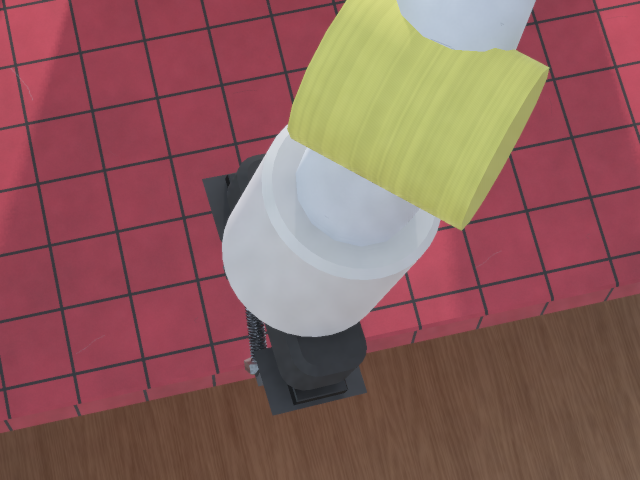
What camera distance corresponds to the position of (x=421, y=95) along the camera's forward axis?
1.592 feet

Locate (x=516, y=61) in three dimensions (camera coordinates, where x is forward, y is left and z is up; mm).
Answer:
(494, -59, 54)

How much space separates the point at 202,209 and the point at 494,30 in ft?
1.72

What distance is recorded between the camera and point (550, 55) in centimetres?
104.4

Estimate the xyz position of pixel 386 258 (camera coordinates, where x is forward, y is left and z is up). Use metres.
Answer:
(0.570, -0.023, -0.006)

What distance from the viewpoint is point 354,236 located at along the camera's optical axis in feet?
1.84

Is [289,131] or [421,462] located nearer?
[289,131]

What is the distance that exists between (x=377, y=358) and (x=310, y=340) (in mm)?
1082

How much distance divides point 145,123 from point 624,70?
30.6cm

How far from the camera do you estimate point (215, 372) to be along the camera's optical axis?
3.170 ft

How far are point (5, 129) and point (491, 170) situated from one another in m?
0.57

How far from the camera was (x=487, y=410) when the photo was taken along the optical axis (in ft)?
5.55

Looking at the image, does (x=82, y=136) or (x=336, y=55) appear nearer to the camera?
(x=336, y=55)

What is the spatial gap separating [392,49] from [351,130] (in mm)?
27

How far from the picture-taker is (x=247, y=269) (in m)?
0.60

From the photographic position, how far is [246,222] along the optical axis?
1.943ft

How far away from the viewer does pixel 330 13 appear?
105.0cm

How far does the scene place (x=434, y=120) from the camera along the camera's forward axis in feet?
1.59

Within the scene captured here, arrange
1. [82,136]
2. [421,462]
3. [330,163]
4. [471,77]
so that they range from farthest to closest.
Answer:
1. [421,462]
2. [82,136]
3. [330,163]
4. [471,77]

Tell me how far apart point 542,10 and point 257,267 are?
515 millimetres

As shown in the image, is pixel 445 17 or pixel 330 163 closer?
pixel 445 17

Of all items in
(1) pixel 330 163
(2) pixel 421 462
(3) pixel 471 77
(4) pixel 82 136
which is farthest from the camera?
(2) pixel 421 462

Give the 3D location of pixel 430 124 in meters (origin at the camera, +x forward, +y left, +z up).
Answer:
(0.485, -0.033, 0.034)
